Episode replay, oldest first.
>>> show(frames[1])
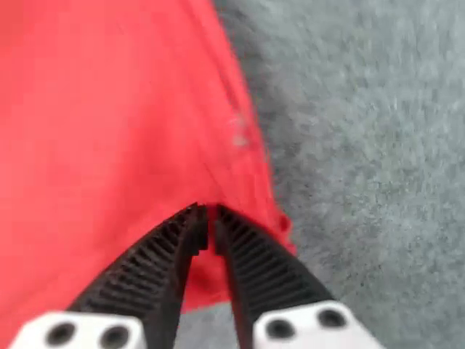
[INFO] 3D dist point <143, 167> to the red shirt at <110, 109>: 28mm.
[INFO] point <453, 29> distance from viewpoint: 151mm.
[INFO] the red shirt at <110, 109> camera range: 139mm.
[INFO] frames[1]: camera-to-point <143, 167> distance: 140mm.
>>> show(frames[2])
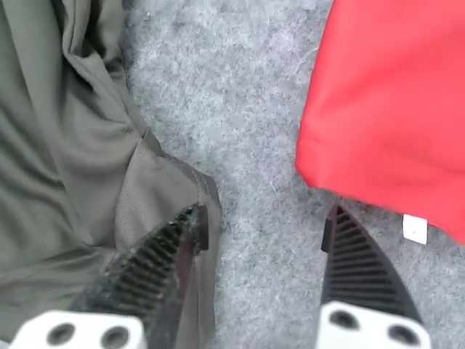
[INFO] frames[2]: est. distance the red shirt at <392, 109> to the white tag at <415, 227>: 71mm.
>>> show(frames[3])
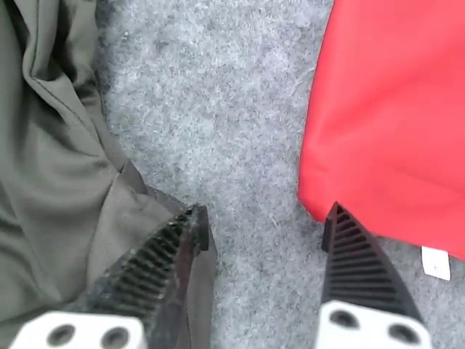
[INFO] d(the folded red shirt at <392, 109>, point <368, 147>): 26mm.
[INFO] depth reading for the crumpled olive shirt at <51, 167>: 129mm.
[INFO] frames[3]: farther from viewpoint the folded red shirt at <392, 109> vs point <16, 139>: The folded red shirt at <392, 109>.
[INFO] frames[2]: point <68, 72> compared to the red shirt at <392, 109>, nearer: Point <68, 72>.
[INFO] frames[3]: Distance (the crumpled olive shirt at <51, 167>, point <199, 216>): 61mm.
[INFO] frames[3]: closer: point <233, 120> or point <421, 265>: Point <233, 120>.
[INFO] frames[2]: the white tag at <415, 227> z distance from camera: 196mm.
